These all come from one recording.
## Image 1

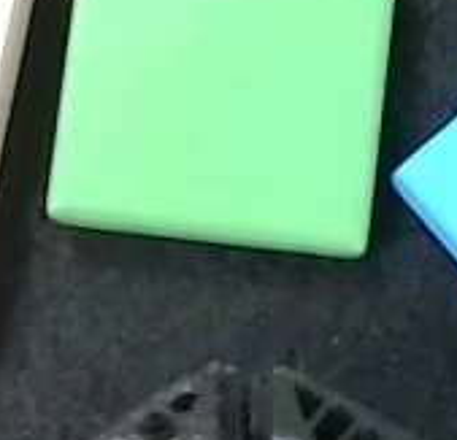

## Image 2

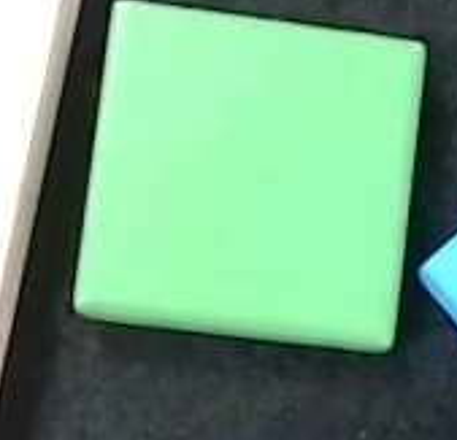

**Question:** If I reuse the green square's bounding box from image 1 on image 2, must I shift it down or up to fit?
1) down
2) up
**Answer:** 1)

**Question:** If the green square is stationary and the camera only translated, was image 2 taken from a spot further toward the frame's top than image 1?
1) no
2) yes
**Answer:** 2)

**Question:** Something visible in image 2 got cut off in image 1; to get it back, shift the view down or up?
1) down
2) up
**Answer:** 2)

